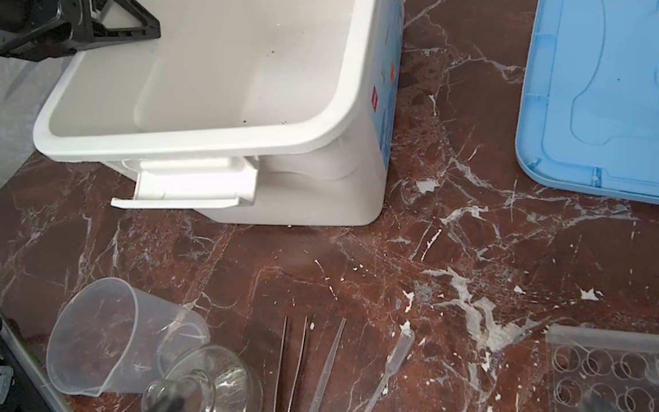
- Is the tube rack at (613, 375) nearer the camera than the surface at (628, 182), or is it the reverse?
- The tube rack at (613, 375).
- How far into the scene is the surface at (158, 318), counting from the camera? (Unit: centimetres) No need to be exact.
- 32 centimeters.
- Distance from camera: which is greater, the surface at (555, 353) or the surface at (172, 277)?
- The surface at (172, 277).
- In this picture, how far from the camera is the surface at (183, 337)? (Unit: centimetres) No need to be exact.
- 35 centimeters.
